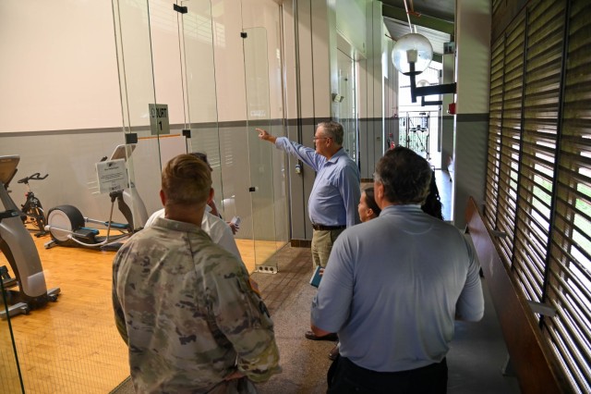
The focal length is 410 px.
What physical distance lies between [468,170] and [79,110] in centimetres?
548

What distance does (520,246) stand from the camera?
2.38m

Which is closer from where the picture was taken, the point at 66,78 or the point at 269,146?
the point at 269,146

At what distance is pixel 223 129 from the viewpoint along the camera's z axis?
12.9 ft

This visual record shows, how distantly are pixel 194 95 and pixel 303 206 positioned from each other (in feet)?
7.52

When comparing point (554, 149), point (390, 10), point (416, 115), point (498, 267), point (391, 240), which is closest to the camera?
point (391, 240)

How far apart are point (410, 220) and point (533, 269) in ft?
3.57

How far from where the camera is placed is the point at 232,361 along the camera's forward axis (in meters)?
1.34

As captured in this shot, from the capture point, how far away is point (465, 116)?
13.4ft

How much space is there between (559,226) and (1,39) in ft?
23.8

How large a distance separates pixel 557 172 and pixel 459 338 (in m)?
1.61

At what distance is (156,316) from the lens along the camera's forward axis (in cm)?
125

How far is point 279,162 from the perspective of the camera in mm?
4973

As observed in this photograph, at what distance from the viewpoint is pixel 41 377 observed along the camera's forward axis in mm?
2775

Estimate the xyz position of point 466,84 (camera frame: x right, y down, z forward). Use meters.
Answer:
(1.68, -1.10, 4.05)

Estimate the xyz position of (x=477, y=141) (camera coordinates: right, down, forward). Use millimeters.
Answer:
(1793, -540, 4062)

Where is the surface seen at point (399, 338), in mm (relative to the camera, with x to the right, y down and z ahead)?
(349, 474, 1390)

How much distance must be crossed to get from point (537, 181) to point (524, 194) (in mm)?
243

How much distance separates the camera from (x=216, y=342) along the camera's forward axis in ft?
4.17

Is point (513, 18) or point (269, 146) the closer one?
point (513, 18)

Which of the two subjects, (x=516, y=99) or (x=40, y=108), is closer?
(x=516, y=99)

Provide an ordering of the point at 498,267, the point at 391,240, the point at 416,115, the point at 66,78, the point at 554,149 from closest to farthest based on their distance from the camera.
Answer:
1. the point at 391,240
2. the point at 554,149
3. the point at 498,267
4. the point at 66,78
5. the point at 416,115

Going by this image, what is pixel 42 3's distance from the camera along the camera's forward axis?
568 cm
